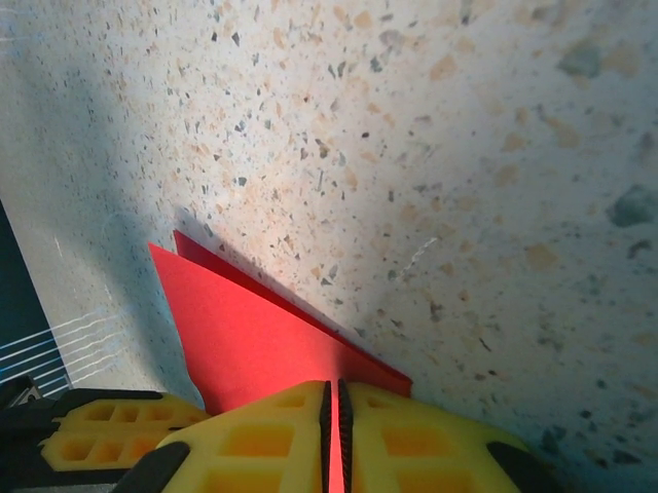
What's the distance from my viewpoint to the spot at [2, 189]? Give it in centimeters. 50.5 cm.
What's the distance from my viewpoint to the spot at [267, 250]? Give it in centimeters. 10.0 cm.
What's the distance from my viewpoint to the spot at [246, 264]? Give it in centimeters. 11.0 cm.
